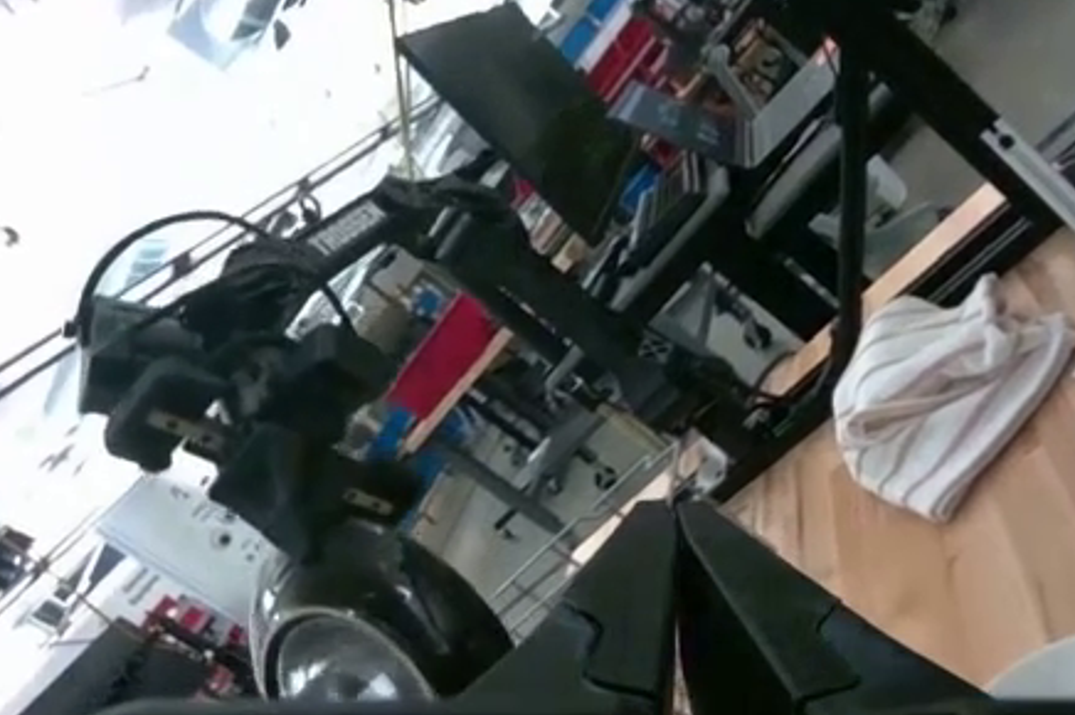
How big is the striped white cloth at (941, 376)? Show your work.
Actual size ≈ 16.8 cm
Edges: (860, 481), (1000, 302)
Size in the image = √((1000 − 860)² + (481 − 302)²) = 227 px
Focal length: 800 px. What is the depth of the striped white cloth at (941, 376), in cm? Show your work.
Distance from the camera = focal length × actual size ÷ size in the image = 800 × 16.8 ÷ 227 = 59.2 cm
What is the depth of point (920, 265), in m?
0.837
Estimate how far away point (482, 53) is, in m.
1.360
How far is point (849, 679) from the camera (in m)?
0.061
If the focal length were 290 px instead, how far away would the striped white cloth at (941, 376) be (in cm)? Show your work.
Distance from the camera = focal length × actual size ÷ size in the image = 290 × 16.8 ÷ 227 = 21.5 cm
